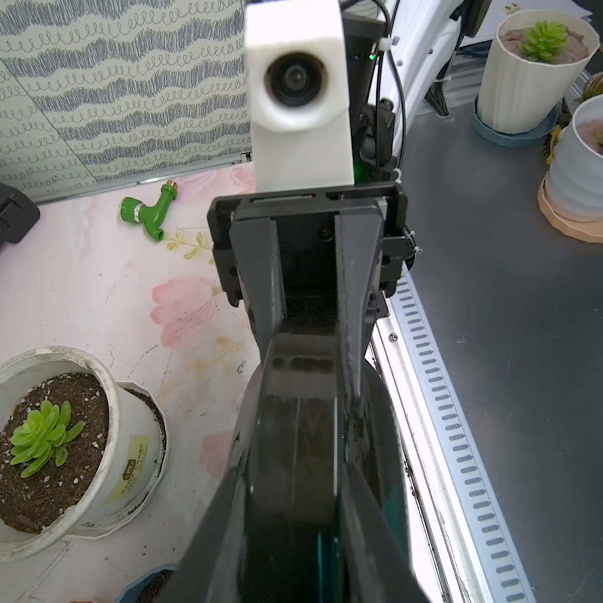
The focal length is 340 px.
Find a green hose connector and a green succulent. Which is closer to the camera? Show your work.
Green hose connector: at (137, 212), depth ≈ 56.0 cm
Green succulent: at (40, 438), depth ≈ 31.7 cm
Compare the depths: 31.7 < 56.0
Closer to the camera: green succulent
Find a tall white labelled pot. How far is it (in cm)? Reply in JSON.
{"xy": [593, 183], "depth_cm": 45.2}
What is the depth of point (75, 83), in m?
0.530
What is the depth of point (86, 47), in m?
0.494
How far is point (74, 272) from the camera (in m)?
0.552
